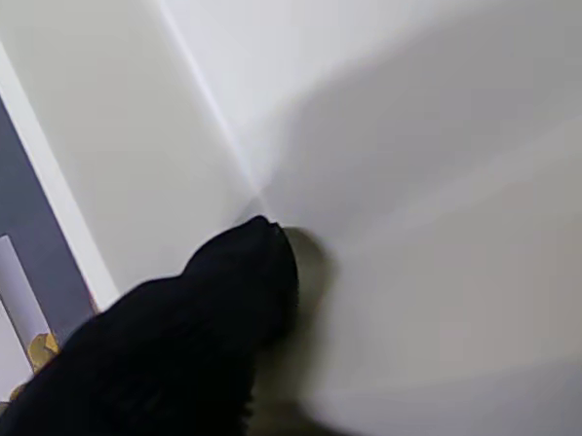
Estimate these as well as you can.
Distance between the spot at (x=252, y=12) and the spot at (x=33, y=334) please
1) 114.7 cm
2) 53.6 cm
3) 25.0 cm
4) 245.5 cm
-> 3) 25.0 cm
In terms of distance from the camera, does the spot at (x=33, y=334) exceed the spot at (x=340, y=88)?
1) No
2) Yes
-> 2) Yes
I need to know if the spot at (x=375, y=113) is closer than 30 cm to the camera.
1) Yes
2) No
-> 1) Yes
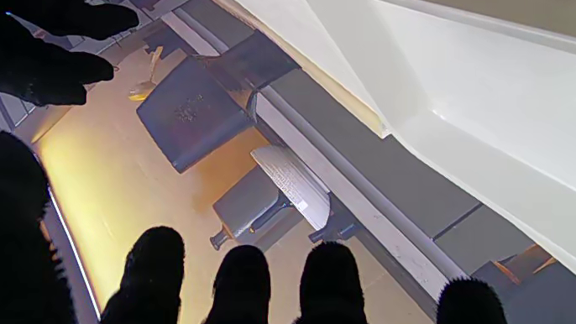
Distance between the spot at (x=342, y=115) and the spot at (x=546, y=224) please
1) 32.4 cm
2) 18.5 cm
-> 1) 32.4 cm
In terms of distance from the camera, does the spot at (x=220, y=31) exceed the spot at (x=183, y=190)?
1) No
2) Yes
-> 2) Yes
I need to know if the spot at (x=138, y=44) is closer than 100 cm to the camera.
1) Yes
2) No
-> 1) Yes
